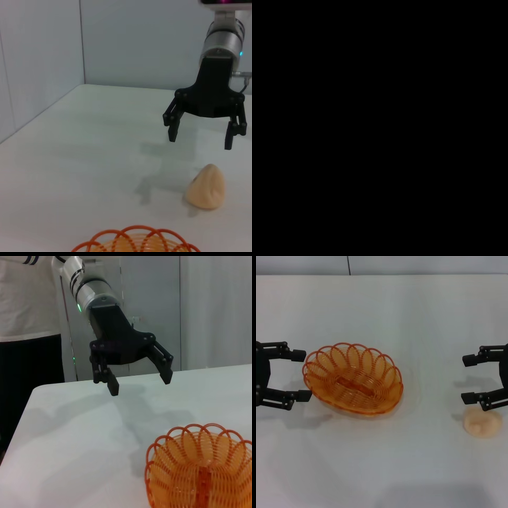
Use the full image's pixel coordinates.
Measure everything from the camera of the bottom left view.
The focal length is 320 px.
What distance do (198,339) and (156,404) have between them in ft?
3.944

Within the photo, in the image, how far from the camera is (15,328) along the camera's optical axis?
3.387ft

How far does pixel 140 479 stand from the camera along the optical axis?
0.438m

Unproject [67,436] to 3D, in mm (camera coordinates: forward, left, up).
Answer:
(549, 99, -94)

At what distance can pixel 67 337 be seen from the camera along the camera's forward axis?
1977 millimetres

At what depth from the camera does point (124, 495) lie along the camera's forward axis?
16.24 inches

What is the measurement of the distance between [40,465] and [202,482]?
0.236 m

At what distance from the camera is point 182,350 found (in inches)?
81.84

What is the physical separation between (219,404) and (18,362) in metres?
0.738

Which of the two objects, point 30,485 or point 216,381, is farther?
point 216,381

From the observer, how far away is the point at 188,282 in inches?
71.66

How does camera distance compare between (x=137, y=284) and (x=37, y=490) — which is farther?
(x=137, y=284)

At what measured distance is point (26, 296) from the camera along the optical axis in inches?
39.83

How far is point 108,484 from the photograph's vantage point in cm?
43.2

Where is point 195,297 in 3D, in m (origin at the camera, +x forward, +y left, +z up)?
(1.730, -0.380, 0.464)

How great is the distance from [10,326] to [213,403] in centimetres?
69.3

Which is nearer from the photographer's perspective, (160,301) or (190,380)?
(190,380)
